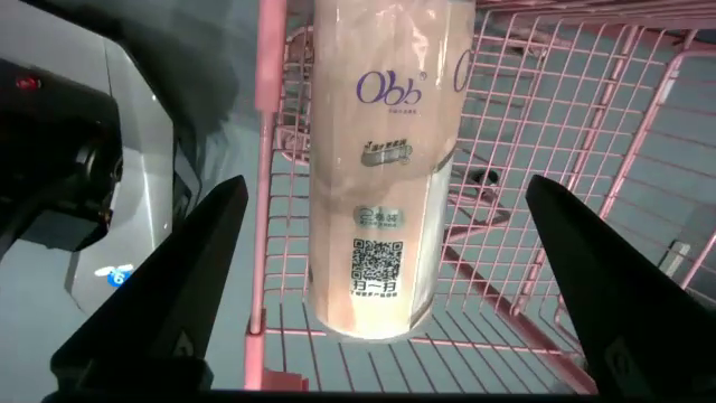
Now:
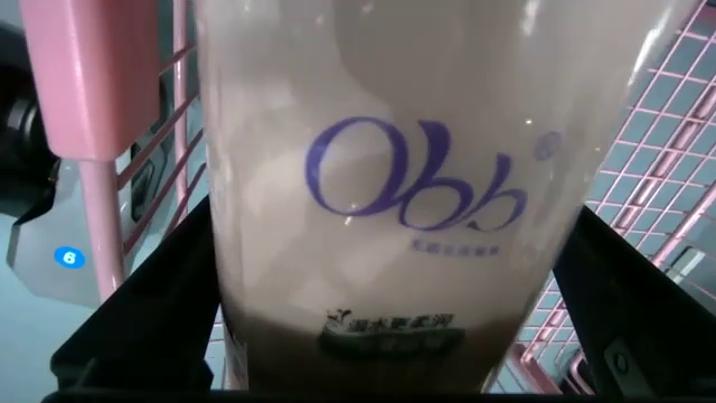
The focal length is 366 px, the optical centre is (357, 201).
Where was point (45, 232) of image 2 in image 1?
[100, 255]
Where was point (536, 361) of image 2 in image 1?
[523, 314]
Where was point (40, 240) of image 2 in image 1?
[96, 263]
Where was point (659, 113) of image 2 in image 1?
[571, 102]
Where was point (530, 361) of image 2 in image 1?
[519, 314]
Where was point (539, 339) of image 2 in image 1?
[522, 293]
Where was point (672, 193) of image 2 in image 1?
[599, 161]
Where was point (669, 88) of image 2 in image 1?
[573, 85]
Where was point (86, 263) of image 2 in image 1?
hidden
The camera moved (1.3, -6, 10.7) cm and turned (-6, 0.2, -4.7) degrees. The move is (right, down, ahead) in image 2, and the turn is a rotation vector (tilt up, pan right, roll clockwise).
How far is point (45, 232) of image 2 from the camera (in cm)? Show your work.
In image 1: (100, 255)
Lens distortion: small
Corrected for the turn = (100, 255) rotated by (6, -0.2, 4.7) degrees = (98, 195)
Shift in x = 98 - 45 = 53 px
Pixels from centre = 98 - 357 = -259 px
Depth = (focal length * move right - pixels from centre * move ahead) / shift = (366 * 1.3 - (-259) * 10.7) / 53 = (475.8 - (-2771.3)) / 53 = 3247.1 / 53 = 61.3 cm
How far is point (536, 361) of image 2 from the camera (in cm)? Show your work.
In image 1: (523, 314)
Lens distortion: small
Corrected for the turn = (523, 314) rotated by (6, -0.2, 4.7) degrees = (509, 286)
Shift in y = 286 - 361 = -75 px
Pixels from centre = 286 - 201 = 85 px
Depth = (focal length * move down - pixels from centre * move ahead) / shift = (366 * (-6) - 85 * 10.7) / (-75) = (-2196 - 909.5) / (-75) = -3105.5 / (-75) = 41.4 cm
